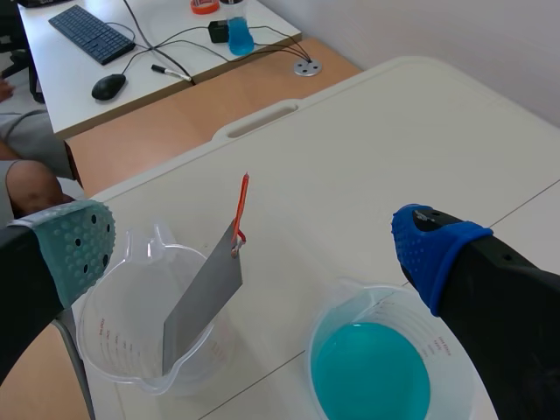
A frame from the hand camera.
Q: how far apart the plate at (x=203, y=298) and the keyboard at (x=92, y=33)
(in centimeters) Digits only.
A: 110.9
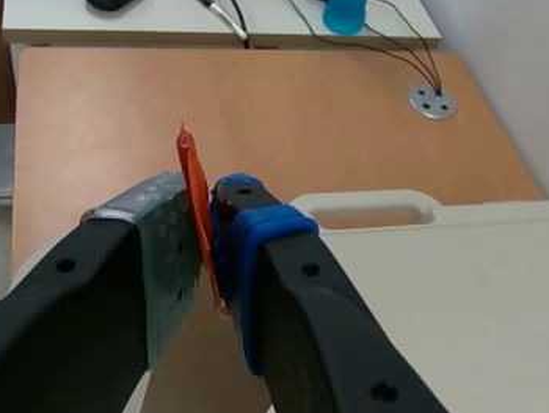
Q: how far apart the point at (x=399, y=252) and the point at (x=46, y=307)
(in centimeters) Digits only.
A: 40.3
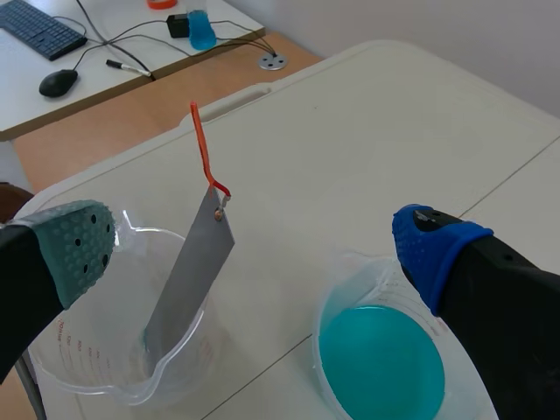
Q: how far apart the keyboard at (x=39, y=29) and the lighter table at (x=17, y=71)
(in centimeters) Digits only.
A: 17.3
